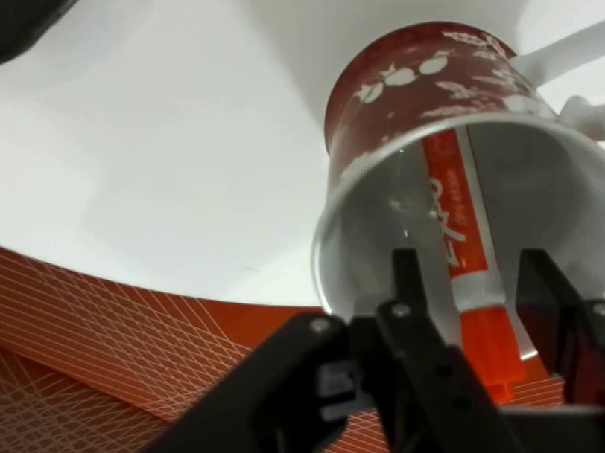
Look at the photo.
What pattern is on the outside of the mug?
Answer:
Pale fruit and leaf shapes
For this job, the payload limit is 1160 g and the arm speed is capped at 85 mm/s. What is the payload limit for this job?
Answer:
1160 g
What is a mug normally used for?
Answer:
It is normally used for drinking hot drinks such as tea or coffee.
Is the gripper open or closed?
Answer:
The gripper is open.
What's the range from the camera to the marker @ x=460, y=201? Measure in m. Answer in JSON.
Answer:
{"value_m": 0.178}
